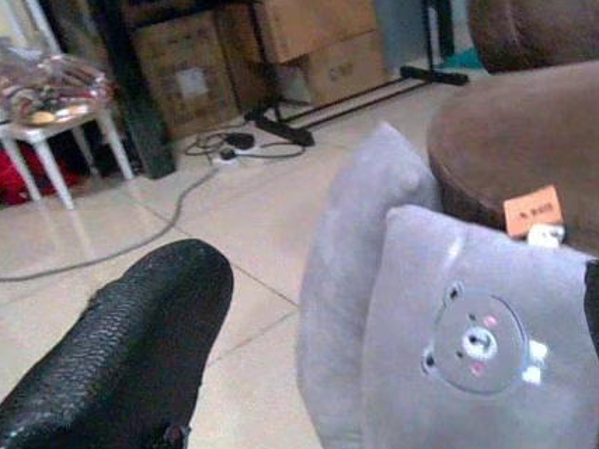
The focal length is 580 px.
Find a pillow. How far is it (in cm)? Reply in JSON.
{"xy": [386, 176], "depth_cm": 61.3}
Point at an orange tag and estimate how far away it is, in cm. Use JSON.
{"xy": [536, 208], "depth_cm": 47.5}
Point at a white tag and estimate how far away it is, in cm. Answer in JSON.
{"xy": [547, 236], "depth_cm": 44.1}
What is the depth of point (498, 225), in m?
0.52
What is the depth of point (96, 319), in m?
0.07
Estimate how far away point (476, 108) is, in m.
0.66
